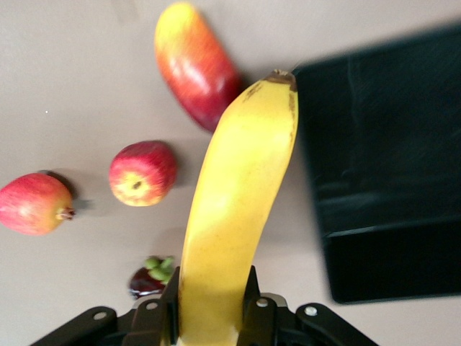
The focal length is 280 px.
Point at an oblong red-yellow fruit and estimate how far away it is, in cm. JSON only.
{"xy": [197, 70], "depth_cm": 24.2}
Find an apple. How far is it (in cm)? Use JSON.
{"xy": [142, 171], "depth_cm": 28.9}
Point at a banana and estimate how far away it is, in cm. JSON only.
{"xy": [250, 148], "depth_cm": 11.1}
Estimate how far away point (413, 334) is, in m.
0.439
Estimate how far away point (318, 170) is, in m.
0.328
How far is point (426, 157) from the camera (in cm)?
30.4
